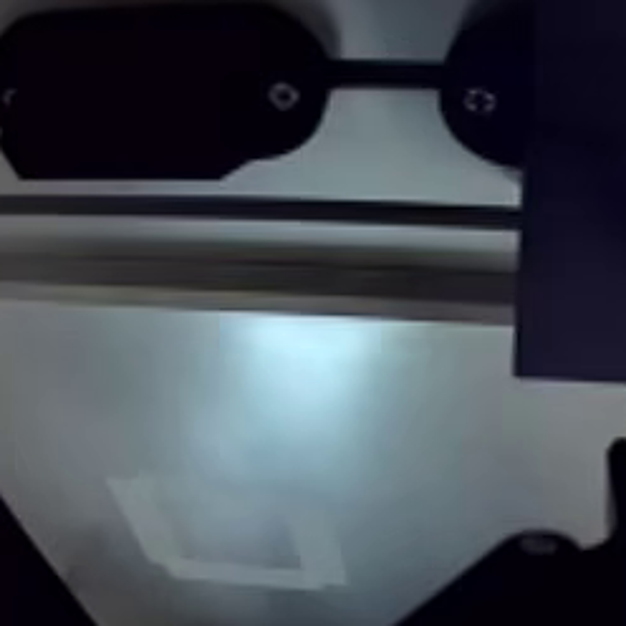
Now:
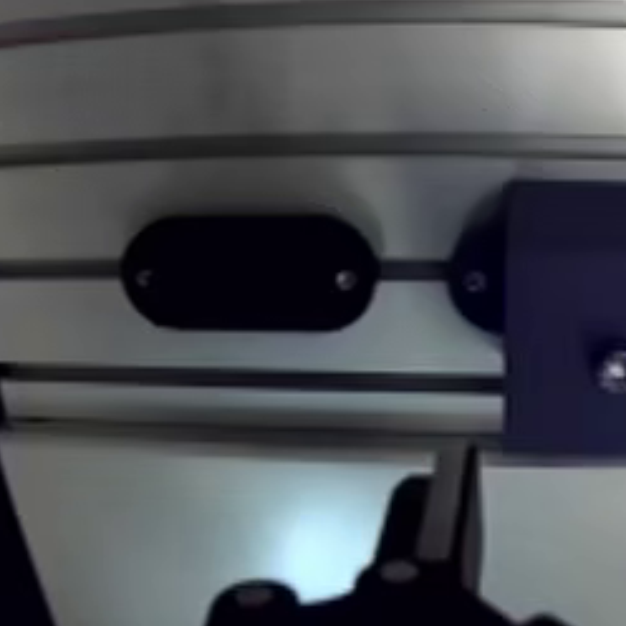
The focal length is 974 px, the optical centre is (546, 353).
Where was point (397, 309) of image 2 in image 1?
[364, 124]
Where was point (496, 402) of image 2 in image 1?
[507, 241]
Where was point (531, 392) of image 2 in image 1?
[552, 309]
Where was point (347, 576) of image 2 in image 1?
[309, 427]
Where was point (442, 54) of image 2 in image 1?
out of view
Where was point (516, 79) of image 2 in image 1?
out of view
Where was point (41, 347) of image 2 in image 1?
out of view
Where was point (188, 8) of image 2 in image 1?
out of view
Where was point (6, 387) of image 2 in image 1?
out of view
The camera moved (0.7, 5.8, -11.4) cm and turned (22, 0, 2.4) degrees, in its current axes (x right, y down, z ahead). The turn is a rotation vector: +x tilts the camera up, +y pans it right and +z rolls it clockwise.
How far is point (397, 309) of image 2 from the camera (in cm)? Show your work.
Match in image 1: (364, 124)
Lens distortion: too large to triangulate
Depth by eye ~ 38.0 cm
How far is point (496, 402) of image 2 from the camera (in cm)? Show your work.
Match in image 1: (507, 241)
Lens distortion: small
With the camera's turn undone = (507, 241) rotated by (-22, 0, -2.4) degrees = (509, 624)
Parallax in y = 624 - 402 = 222 px
Pixels from centre = 624 - 353 = 271 px
Depth = (focal length * move down - pixels from centre * move ahead) / parallax = (974 * 5.8 - 271 * (-11.4)) / 222 = (5649.2 - (-3089.4)) / 222 = 8738.6 / 222 = 39.4 cm
